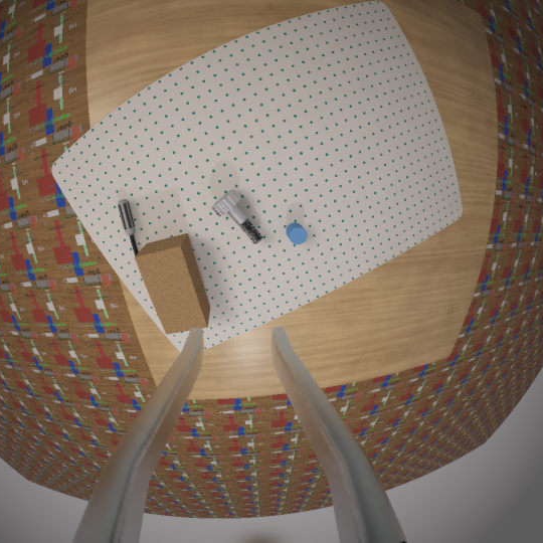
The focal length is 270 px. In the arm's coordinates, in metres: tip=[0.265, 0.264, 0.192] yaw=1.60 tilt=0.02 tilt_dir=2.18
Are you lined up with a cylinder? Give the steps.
Cylinder: at (296, 233)
Where the gripper would land: (233, 217)
Gap right in the image ≈ 0.084 m
Gap up in the image ≈ -0.016 m
Image right, in the arm's axes = (cos(yaw), sin(yaw)) = (cos(1.60), sin(1.60)) = (-0.029, 1.000)
Image up, in the arm's axes = (-sin(yaw), cos(yaw)) = (-1.000, -0.029)
Move = gap right × image right + gap up × image up = 0.084 × (-0.029, 1.000) + (-0.016) × (-1.000, -0.029) = (0.014, 0.084) m
Goal = tip + move = (0.265, 0.264) + (0.014, 0.084) = (0.279, 0.348) m
Length of the move = √(0.014² + 0.084²) = 0.085 m
Lined up (within 0.02 m)? 0.085 ≥ 0.02, so no
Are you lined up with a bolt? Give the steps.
Bolt: at (236, 214)
Where the gripper would land: (233, 217)
Gap right in the image ≈ 0.005 m
Gap up in the image ≈ 0.010 m
Image right, in the arm's axes = (cos(yaw), sin(yaw)) = (cos(1.60), sin(1.60)) = (-0.029, 1.000)
Image up, in the arm's axes = (-sin(yaw), cos(yaw)) = (-1.000, -0.029)
Move = gap right × image right + gap up × image up = 0.005 × (-0.029, 1.000) + 0.010 × (-1.000, -0.029) = (-0.010, 0.005) m
Goal = tip + move = (0.265, 0.264) + (-0.010, 0.005) = (0.255, 0.269) m
Length of the move = √((-0.010)² + 0.005²) = 0.011 m
Lined up (within 0.02 m)? 0.011 < 0.02, so yes
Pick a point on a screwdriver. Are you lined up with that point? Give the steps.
Screwdriver: at (128, 222)
Where the gripper would land: (233, 217)
Gap right in the image ≈ -0.146 m
Gap up in the image ≈ 0.002 m
Image right, in the arm's axes = (cos(yaw), sin(yaw)) = (cos(1.60), sin(1.60)) = (-0.029, 1.000)
Image up, in the arm's axes = (-sin(yaw), cos(yaw)) = (-1.000, -0.029)
Move = gap right × image right + gap up × image up = -0.146 × (-0.029, 1.000) + 0.002 × (-1.000, -0.029) = (0.002, -0.146) m
Goal = tip + move = (0.265, 0.264) + (0.002, -0.146) = (0.267, 0.118) m
Length of the move = √(0.002² + (-0.146)²) = 0.146 m
Lined up (within 0.02 m)? 0.146 ≥ 0.02, so no
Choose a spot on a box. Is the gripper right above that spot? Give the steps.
Box: at (174, 284)
Where the gripper would land: (233, 217)
Gap right in the image ≈ -0.078 m
Gap up in the image ≈ -0.073 m
Image right, in the arm's axes = (cos(yaw), sin(yaw)) = (cos(1.60), sin(1.60)) = (-0.029, 1.000)
Image up, in the arm's axes = (-sin(yaw), cos(yaw)) = (-1.000, -0.029)
Move = gap right × image right + gap up × image up = -0.078 × (-0.029, 1.000) + (-0.073) × (-1.000, -0.029) = (0.075, -0.076) m
Goal = tip + move = (0.265, 0.264) + (0.075, -0.076) = (0.340, 0.188) m
Length of the move = √(0.075² + (-0.076)²) = 0.107 m
Lined up (within 0.02 m)? 0.107 ≥ 0.02, so no
